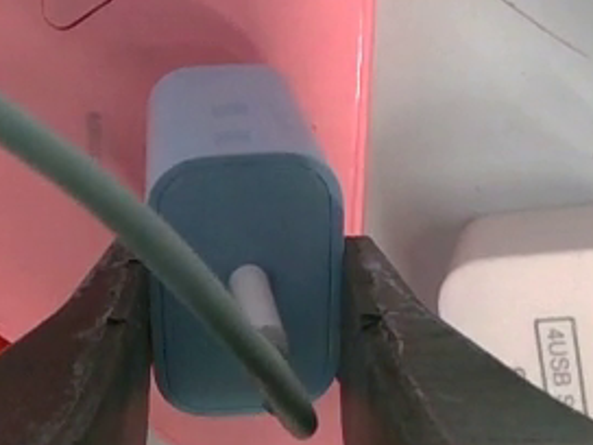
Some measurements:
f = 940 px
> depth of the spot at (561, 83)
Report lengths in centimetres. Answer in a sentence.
That's 19.5 cm.
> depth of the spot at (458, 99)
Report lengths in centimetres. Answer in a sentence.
That's 20.2 cm.
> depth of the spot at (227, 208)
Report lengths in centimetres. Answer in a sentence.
That's 13.1 cm.
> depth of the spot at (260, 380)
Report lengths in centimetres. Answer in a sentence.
That's 12.7 cm.
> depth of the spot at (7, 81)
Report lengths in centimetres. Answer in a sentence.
That's 17.2 cm.
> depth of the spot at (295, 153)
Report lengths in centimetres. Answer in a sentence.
That's 12.9 cm.
